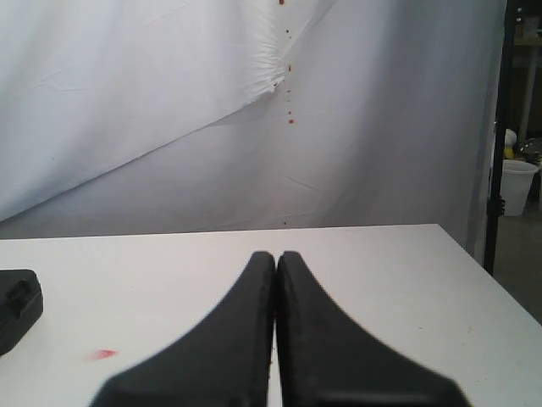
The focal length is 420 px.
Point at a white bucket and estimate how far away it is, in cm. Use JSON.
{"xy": [518, 173], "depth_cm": 239.1}
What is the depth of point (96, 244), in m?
0.67
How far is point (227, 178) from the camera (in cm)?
97.2
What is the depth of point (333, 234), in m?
0.69
